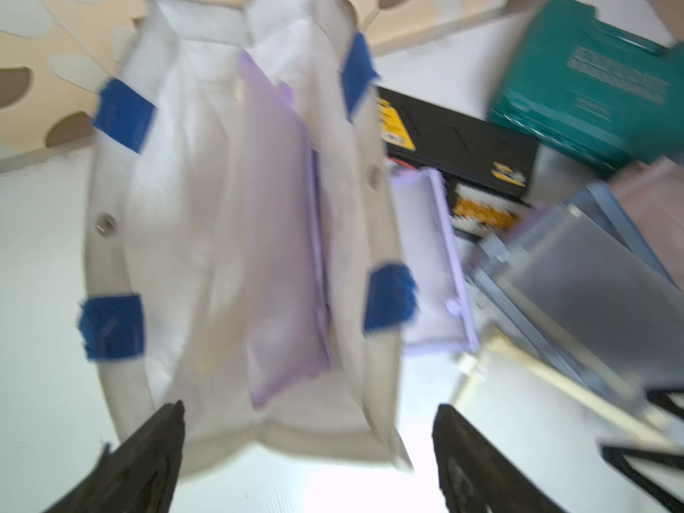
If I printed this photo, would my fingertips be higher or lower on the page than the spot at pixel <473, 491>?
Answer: In the photo, the fingertips appear higher than the spot at pixel <473, 491>.
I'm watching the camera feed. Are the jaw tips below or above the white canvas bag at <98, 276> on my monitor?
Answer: The jaw tips appear below the white canvas bag at <98, 276> in the picture.
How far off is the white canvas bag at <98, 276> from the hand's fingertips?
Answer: The white canvas bag at <98, 276> sits 15.9 cm from the gripper's fingertips.
